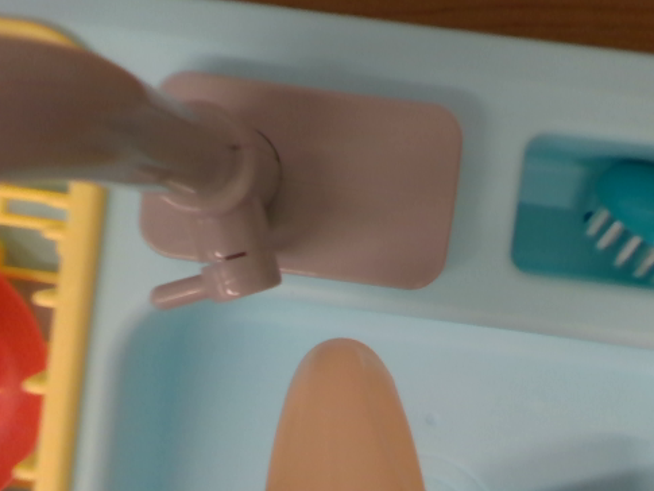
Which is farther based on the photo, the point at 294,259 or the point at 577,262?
the point at 577,262

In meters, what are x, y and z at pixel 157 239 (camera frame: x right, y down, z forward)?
(-0.045, -0.002, 0.221)

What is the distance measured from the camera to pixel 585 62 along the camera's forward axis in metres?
0.230

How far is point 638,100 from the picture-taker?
0.751 feet

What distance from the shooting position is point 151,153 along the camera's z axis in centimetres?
12.9

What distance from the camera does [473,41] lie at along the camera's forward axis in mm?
231

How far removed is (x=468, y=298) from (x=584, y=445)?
97 millimetres

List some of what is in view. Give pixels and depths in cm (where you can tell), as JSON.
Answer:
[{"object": "detergent", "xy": [348, 453]}, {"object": "faucet", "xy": [216, 177], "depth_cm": 17.1}, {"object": "sink", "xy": [182, 393], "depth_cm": 29.4}]

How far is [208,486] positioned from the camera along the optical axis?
301 millimetres

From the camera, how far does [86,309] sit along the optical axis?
0.236 meters

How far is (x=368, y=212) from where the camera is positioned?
0.717 ft

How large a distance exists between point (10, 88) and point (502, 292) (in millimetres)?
163

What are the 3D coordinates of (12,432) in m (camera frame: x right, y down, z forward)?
(-0.107, 0.064, 0.286)

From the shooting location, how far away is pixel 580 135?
0.231 m

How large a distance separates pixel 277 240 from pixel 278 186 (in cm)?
1.4

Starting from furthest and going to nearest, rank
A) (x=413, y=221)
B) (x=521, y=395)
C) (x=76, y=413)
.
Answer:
(x=521, y=395), (x=76, y=413), (x=413, y=221)

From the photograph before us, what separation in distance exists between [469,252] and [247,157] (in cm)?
8.0

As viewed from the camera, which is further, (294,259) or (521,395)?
(521,395)
